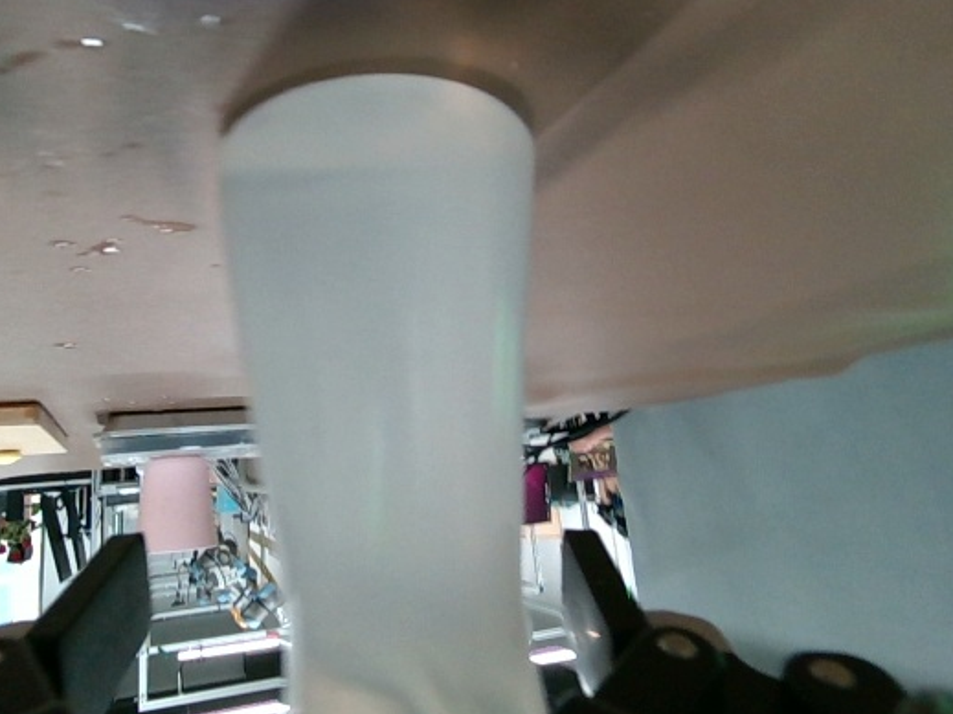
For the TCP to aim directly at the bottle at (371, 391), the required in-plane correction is 0.4 cm to the right and 4.1 cm up.
